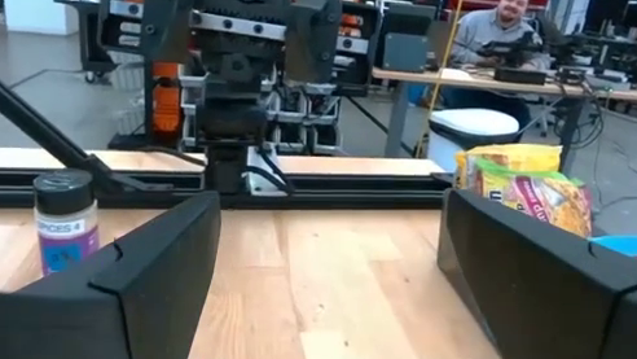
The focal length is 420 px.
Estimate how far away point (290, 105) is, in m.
2.238
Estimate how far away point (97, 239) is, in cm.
36.8
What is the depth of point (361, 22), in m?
0.293
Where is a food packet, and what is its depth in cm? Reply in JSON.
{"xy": [541, 195], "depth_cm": 42.0}
